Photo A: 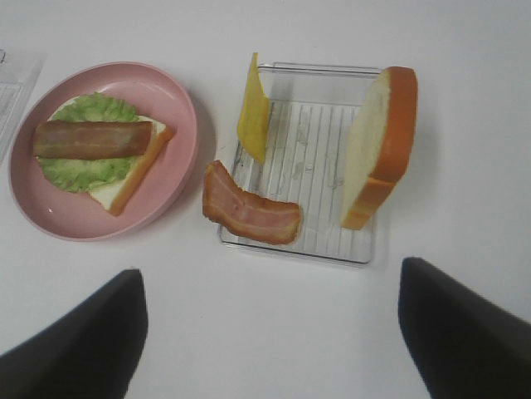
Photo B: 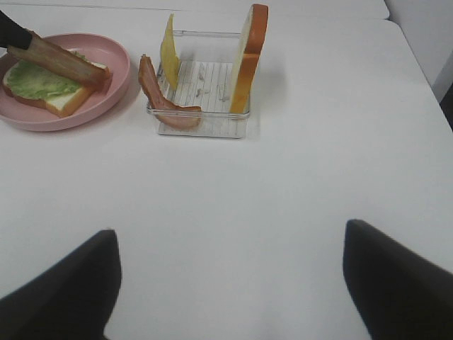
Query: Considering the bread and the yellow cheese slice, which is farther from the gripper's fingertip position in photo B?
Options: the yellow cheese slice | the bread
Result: the yellow cheese slice
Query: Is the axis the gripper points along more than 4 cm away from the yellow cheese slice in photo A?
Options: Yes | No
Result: No
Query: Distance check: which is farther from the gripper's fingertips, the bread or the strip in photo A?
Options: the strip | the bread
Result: the strip
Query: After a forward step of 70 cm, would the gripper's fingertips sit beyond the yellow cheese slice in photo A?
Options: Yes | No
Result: Yes
